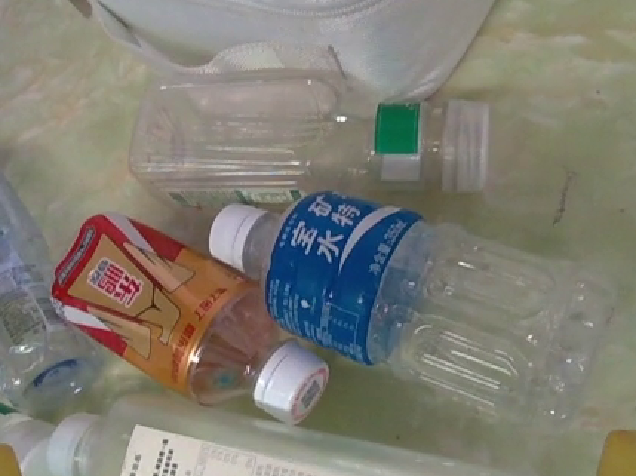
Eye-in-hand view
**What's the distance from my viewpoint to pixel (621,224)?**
Roughly 249mm from the viewpoint.

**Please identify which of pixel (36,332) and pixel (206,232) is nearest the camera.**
Pixel (36,332) is nearer the lens.

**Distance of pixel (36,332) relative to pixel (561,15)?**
That's roughly 301mm.

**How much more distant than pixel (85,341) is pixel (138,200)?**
Looks like 61mm.

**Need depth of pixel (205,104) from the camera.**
Looks like 273mm.

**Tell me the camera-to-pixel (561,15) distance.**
295mm or so.

